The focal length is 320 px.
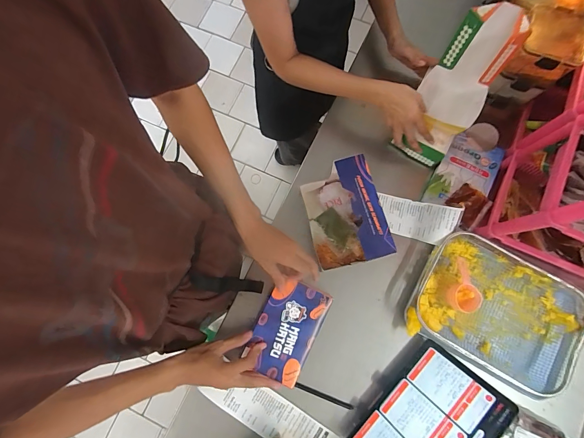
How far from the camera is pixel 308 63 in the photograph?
62.3 cm

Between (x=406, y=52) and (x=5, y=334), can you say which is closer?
(x=5, y=334)

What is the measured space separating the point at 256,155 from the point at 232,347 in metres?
1.15

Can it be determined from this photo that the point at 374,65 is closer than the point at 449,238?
No

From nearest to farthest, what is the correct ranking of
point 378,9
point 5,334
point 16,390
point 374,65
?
point 5,334, point 16,390, point 378,9, point 374,65

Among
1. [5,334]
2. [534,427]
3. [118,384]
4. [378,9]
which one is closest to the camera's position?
[5,334]

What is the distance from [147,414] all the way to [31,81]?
148.6 cm

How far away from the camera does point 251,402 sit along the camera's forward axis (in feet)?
1.95

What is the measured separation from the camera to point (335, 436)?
585mm

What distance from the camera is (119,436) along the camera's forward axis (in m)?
1.28

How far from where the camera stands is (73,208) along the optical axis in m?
0.24

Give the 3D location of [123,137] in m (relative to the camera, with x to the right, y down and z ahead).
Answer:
(-0.155, -0.075, 0.284)

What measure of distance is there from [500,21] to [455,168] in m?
0.26

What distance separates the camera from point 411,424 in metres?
0.55

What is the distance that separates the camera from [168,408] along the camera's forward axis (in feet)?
4.26

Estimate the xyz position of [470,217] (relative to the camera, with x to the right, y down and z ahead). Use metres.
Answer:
(0.360, -0.003, 0.650)

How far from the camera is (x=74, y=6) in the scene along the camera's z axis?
210 mm

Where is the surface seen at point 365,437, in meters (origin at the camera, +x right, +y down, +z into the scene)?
(0.129, 0.383, 0.561)

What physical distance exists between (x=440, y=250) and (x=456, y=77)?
339 mm

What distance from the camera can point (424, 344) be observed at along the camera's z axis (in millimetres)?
622

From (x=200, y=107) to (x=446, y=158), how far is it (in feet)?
1.68

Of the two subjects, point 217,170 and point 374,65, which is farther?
point 374,65

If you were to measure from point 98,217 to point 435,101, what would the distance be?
0.67 metres
